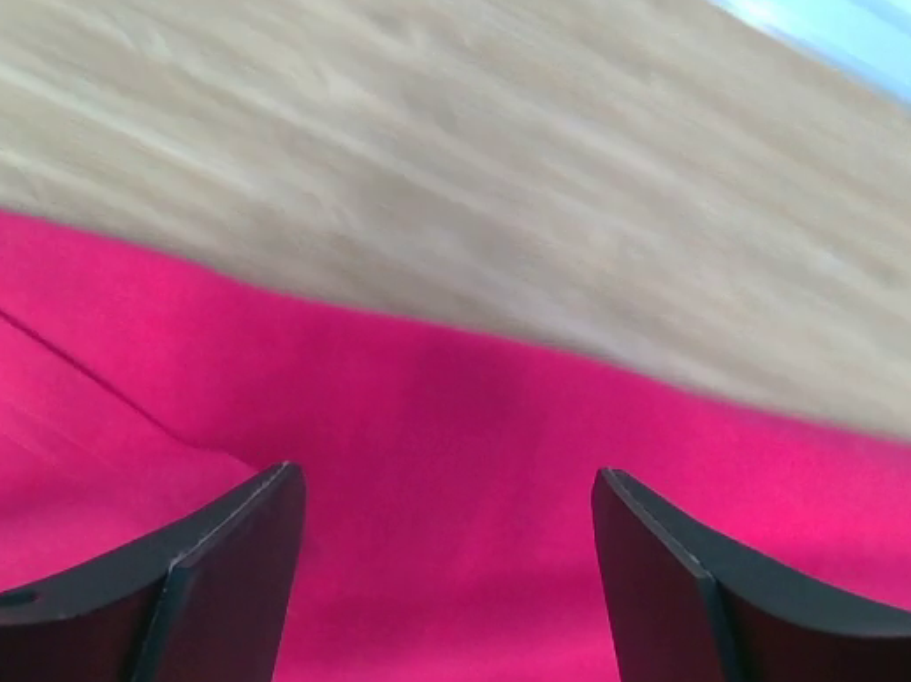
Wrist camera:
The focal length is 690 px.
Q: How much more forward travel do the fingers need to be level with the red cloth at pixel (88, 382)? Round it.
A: 0.03 m.
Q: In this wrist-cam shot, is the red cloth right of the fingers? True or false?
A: False.
